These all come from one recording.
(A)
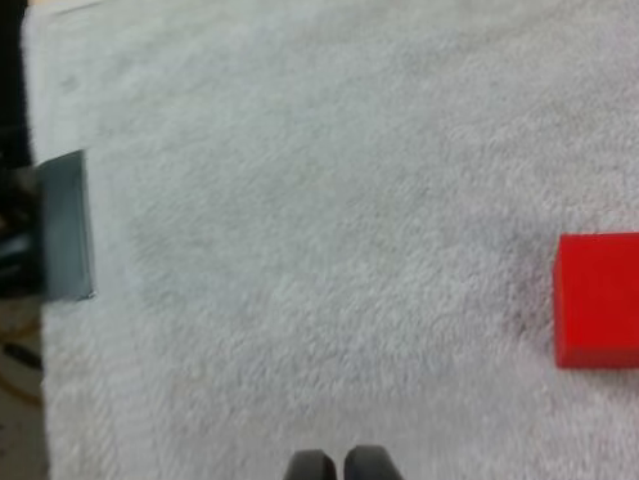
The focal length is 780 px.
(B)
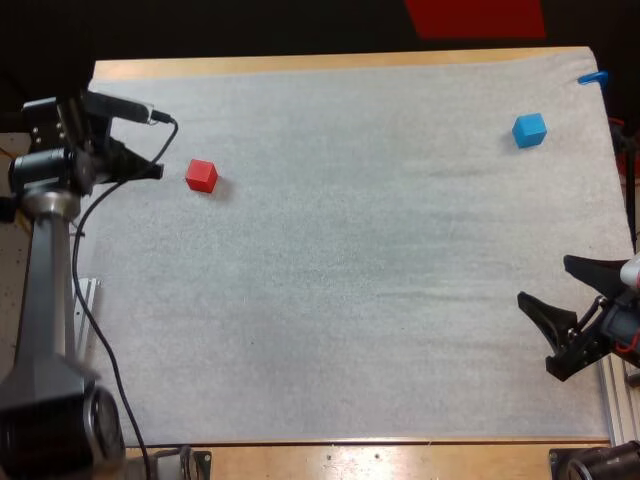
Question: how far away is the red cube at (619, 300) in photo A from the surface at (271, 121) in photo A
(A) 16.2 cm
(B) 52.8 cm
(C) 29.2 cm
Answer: A

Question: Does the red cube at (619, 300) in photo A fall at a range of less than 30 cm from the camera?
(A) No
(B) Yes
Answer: B

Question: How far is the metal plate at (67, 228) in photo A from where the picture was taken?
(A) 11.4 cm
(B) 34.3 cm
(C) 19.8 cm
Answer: B

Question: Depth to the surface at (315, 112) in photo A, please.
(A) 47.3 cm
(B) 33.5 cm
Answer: B

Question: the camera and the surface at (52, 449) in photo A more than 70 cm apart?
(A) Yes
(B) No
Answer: B

